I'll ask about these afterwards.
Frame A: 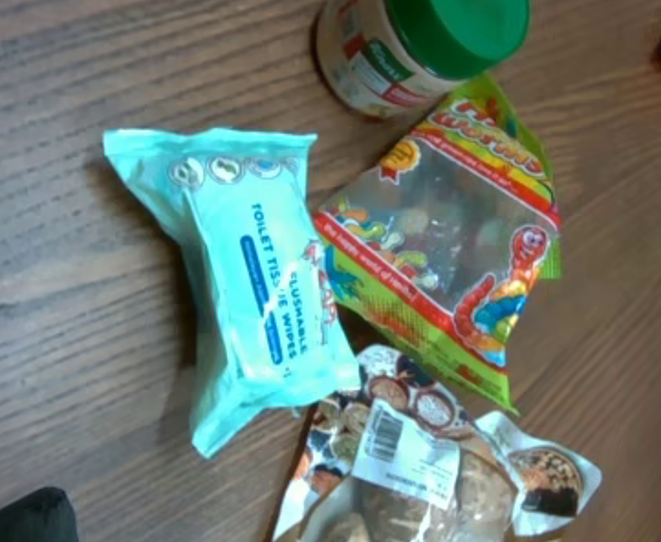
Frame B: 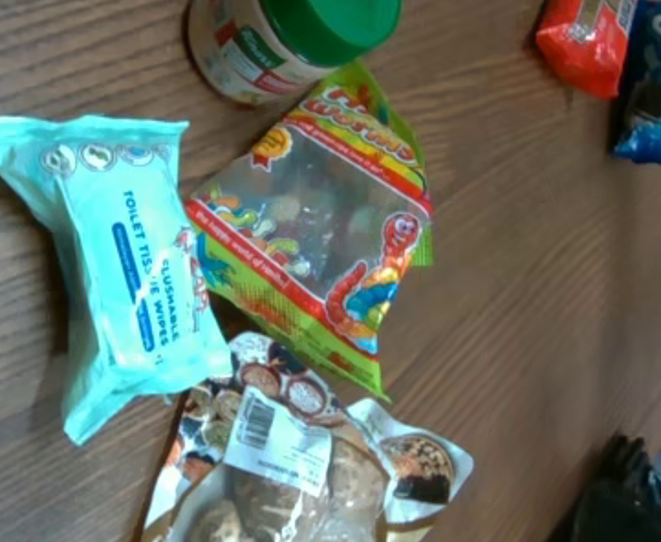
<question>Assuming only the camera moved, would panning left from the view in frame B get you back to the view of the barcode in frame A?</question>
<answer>yes</answer>
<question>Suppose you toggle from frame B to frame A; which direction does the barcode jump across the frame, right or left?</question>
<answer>right</answer>
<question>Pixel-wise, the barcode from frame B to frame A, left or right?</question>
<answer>right</answer>
